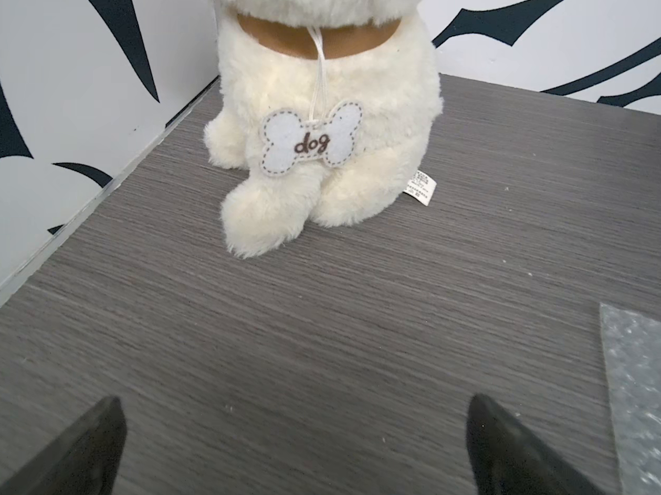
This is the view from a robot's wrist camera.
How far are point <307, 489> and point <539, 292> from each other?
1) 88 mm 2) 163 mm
2
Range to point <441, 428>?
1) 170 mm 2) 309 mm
1
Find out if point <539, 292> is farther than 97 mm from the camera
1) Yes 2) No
1
